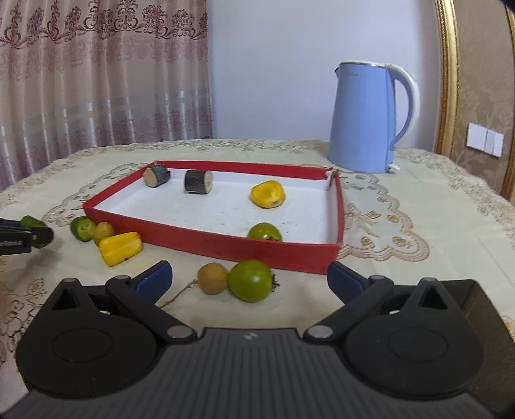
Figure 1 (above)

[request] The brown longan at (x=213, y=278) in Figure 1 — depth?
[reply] About 17.9cm
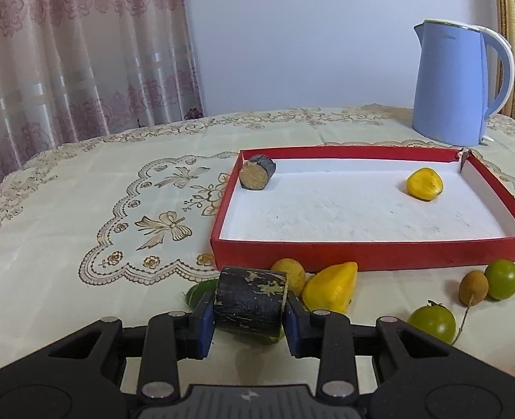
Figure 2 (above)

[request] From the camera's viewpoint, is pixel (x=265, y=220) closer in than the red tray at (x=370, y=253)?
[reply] Nope
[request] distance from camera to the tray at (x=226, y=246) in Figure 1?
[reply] About 21.2cm
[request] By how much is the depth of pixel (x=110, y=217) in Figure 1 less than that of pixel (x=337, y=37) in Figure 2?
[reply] 77.5cm
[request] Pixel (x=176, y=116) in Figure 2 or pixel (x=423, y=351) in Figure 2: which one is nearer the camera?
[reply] Pixel (x=423, y=351) in Figure 2
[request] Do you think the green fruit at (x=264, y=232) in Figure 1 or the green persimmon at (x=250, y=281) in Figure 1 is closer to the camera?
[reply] The green persimmon
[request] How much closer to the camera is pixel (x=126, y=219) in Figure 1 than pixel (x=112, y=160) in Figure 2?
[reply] 27.0cm
